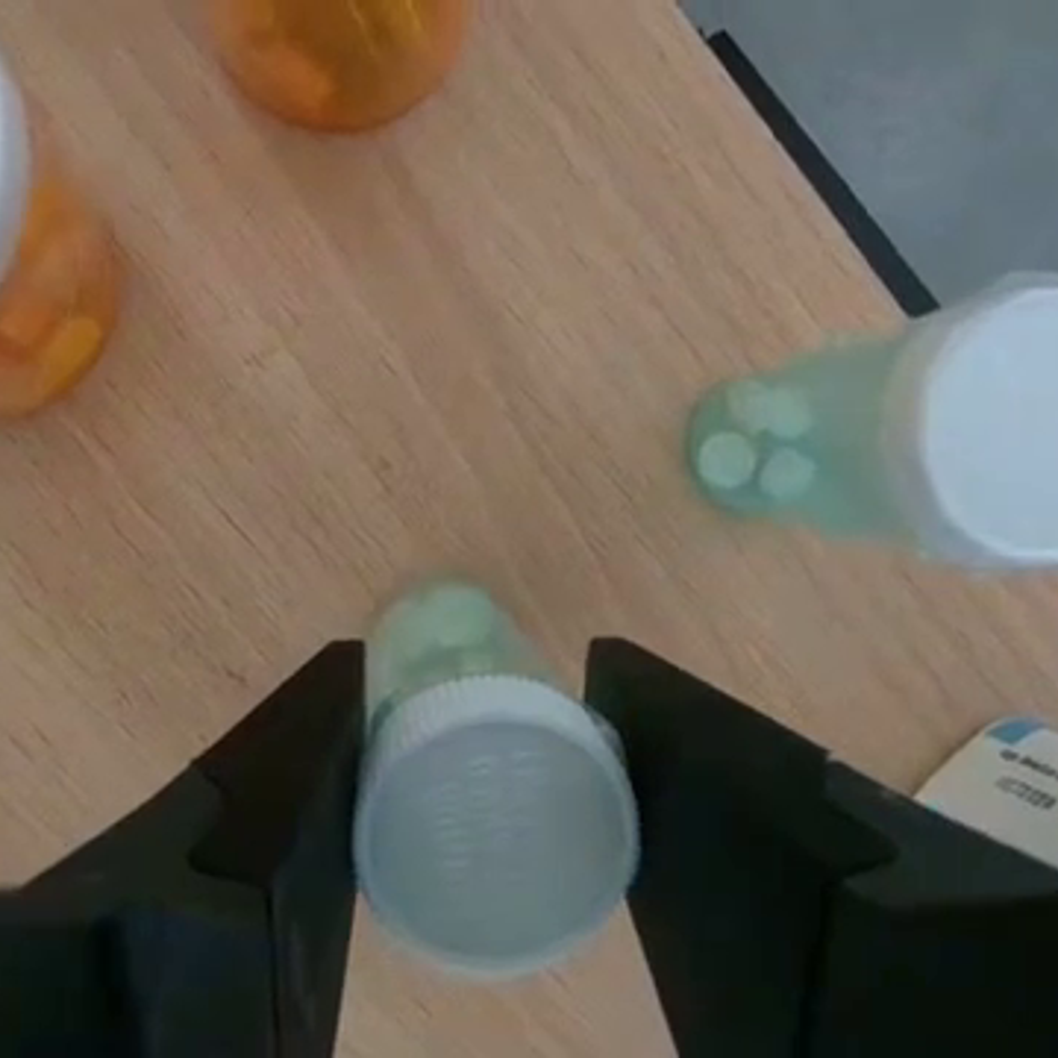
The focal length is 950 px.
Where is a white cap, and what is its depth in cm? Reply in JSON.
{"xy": [498, 812], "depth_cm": 8.4}
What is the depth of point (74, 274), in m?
0.120
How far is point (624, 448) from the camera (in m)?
0.147
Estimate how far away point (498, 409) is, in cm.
14.5
